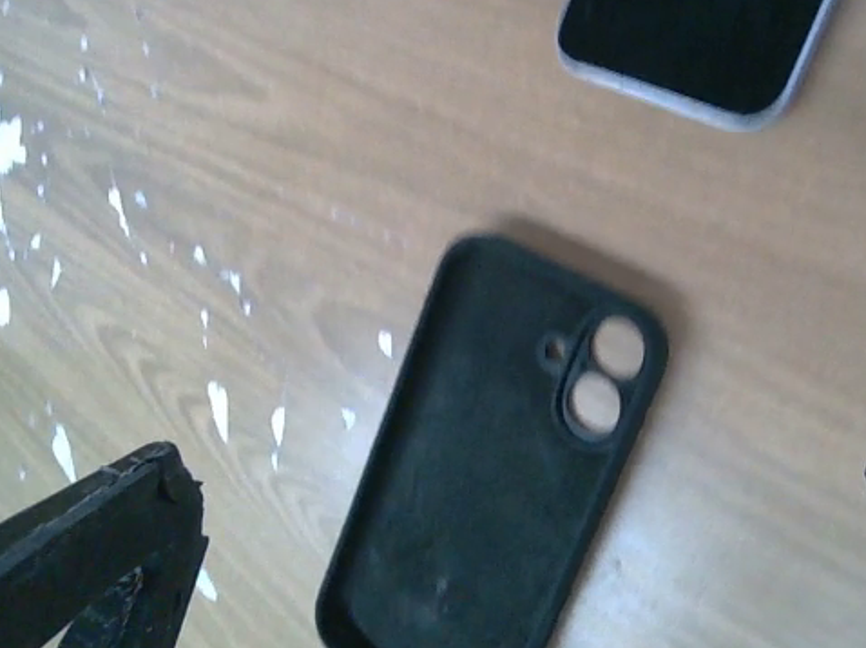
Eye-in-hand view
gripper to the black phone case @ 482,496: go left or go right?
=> left
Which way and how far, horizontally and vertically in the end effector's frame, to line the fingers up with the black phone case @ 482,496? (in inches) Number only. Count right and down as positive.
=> (-0.6, 3.7)
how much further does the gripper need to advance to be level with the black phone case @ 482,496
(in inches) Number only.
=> 3.4
